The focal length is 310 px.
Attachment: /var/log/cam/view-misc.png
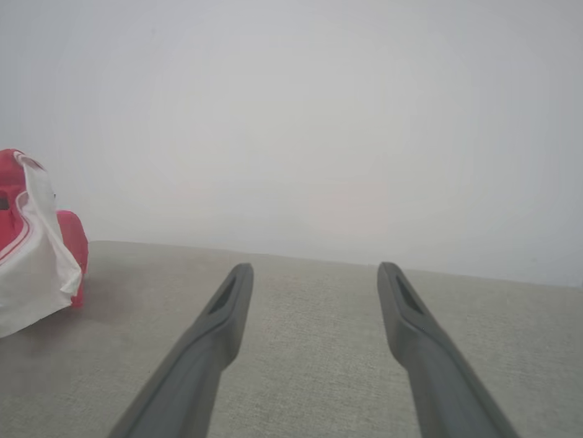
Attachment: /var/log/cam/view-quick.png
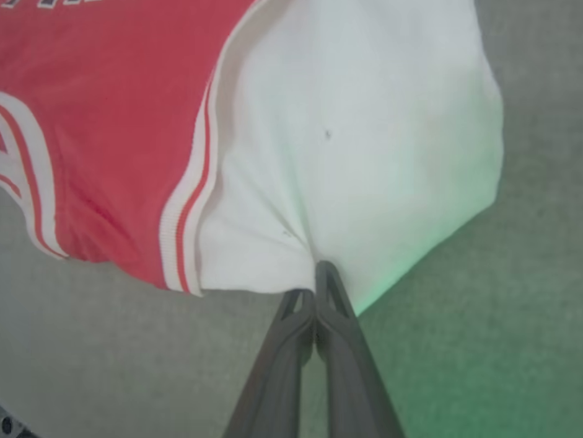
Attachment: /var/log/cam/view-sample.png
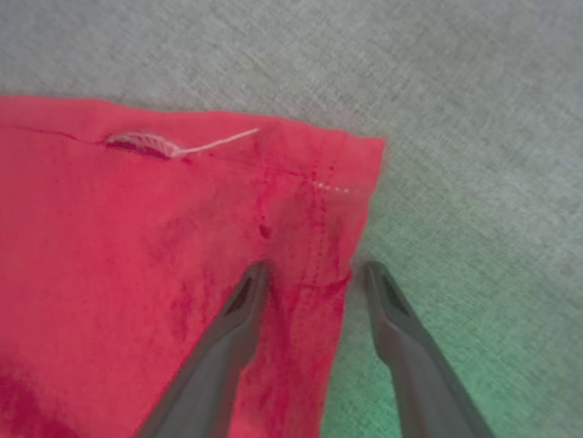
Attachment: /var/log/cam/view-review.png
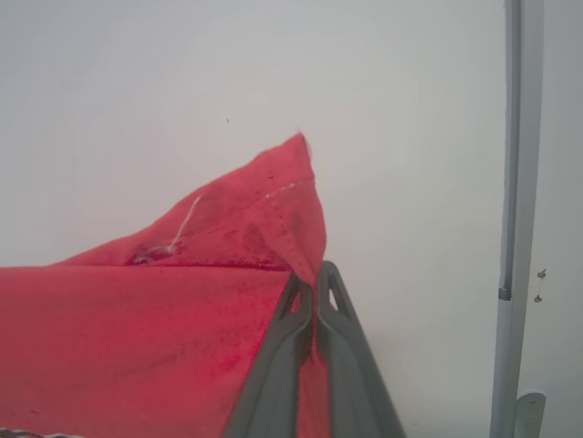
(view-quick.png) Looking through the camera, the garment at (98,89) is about 154 mm away.
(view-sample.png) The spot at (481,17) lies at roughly 96 mm from the camera.
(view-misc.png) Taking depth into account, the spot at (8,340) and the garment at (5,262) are 143 mm apart.
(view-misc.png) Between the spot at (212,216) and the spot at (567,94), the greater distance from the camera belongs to the spot at (212,216).
